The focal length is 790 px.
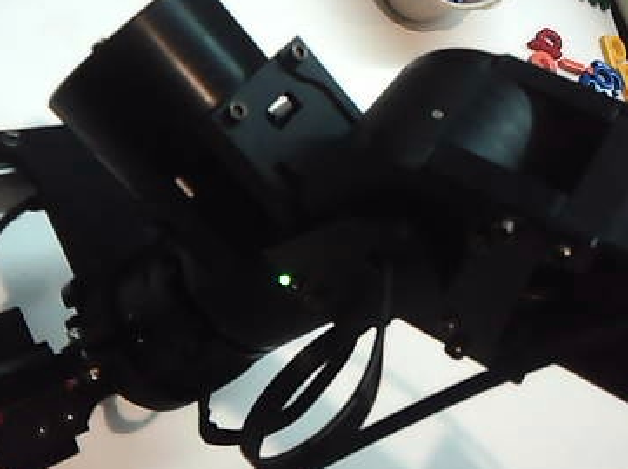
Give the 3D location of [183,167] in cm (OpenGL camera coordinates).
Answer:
(-3.7, 1.9, -22.0)

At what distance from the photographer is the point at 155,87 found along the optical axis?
0.693ft

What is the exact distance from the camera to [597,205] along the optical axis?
0.569ft

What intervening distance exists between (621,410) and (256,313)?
40.6cm

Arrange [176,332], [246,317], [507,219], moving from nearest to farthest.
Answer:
[507,219] → [246,317] → [176,332]

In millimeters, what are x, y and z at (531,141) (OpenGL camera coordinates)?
(51, 22, -189)

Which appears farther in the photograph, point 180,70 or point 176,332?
point 176,332

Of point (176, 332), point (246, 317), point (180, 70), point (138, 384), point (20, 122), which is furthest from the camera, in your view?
point (20, 122)

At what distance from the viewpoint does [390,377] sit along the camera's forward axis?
0.48 metres

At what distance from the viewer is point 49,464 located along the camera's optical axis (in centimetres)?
28.7

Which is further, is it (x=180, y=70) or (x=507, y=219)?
(x=180, y=70)

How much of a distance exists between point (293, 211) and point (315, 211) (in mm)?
10

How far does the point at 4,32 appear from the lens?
0.43 m

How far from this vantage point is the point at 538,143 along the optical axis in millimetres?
190

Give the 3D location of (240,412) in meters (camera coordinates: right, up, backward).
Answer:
(-0.040, -0.097, -0.430)

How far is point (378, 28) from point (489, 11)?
0.374 ft

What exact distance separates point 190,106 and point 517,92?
85mm

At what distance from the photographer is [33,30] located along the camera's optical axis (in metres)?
0.43

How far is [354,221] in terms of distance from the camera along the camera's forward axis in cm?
19.2

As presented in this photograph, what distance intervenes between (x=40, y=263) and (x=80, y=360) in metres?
0.13

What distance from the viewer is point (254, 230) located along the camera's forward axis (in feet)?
0.73

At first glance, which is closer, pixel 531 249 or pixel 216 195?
pixel 531 249

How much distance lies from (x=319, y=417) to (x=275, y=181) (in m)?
0.27
